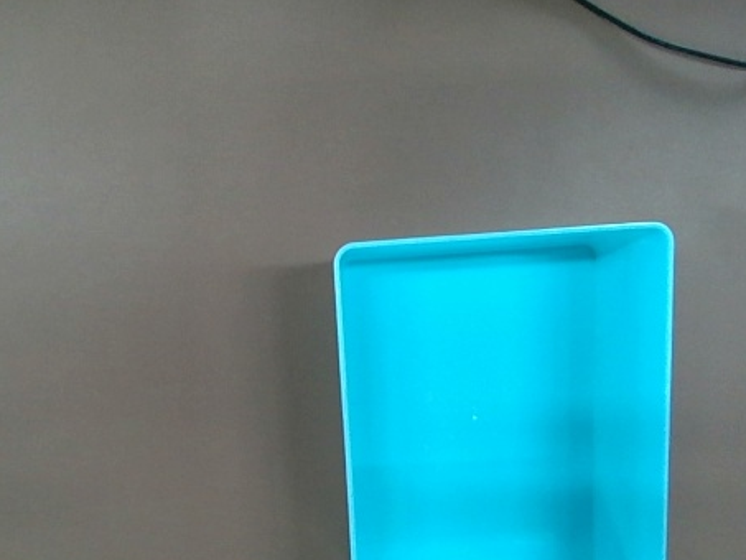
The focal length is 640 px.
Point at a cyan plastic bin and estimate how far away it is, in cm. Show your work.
Position in the image: (504, 354)
Edge pixels: (346, 448), (667, 430)
Span in pixels = √((667 − 346)² + (448 − 430)²) = 322 px
Physical span ≈ 25.7 cm
Distance = focal length × physical span ÷ span in pixels = 640 × 25.7 ÷ 322 = 51.1 cm
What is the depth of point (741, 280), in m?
0.554
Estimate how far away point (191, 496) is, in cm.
59.2
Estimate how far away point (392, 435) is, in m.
0.579
